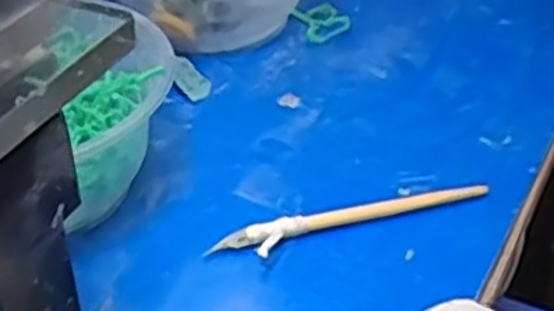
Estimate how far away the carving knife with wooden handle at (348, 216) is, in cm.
36.0
